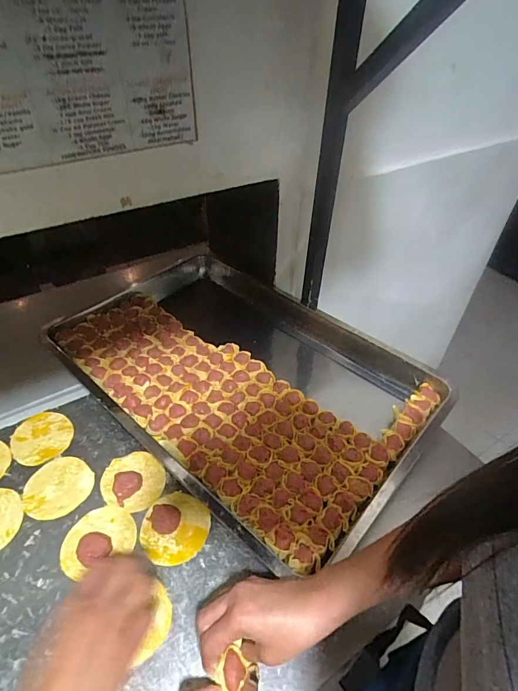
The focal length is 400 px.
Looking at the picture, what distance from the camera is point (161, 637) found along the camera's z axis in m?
0.406

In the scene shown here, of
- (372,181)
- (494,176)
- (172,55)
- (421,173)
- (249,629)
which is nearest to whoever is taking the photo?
(249,629)

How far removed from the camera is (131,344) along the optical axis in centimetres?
67.4

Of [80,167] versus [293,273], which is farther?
[293,273]

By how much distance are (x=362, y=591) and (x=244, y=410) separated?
28.9 cm

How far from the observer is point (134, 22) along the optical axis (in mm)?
433

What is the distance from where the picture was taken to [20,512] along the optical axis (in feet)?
1.627

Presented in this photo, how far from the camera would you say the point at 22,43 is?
0.395 meters

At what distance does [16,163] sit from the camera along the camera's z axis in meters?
0.446

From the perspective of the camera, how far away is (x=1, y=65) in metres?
0.395

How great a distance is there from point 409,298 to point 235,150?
75.3 cm

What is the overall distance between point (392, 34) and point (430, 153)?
1.413 ft

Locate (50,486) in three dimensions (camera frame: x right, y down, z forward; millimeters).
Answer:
(-272, 184, 520)

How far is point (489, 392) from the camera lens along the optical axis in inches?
78.13

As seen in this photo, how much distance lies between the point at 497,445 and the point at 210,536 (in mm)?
1438

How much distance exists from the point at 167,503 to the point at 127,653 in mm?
196

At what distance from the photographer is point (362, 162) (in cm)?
67.9

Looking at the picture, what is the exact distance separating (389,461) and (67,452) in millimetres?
445

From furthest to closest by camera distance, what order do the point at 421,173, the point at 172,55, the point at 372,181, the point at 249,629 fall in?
the point at 421,173
the point at 372,181
the point at 172,55
the point at 249,629

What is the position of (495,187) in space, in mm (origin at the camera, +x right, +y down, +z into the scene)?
(600, -402, 1011)

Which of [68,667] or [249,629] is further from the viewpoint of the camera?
[249,629]

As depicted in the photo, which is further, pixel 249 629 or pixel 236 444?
pixel 236 444

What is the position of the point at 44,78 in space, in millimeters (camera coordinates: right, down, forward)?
(-227, -282, 421)
